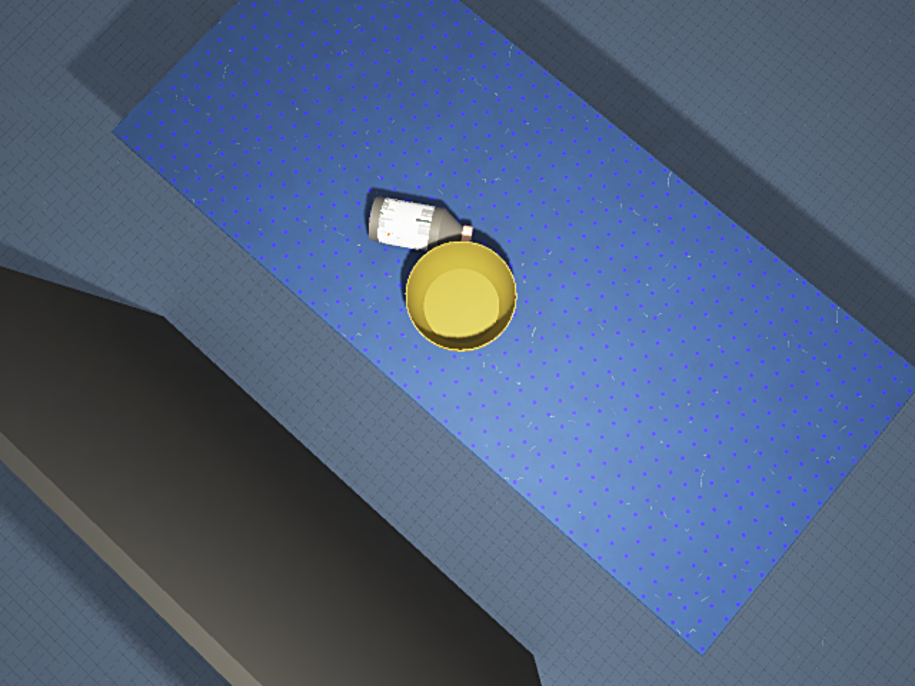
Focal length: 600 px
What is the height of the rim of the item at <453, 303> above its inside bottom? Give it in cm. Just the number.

8.7

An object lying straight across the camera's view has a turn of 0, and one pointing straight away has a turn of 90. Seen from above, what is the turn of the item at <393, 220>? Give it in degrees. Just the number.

11

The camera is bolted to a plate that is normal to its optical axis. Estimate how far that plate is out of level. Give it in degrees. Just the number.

6

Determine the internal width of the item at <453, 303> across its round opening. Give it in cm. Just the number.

15.9

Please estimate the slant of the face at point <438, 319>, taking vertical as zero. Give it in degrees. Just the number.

89

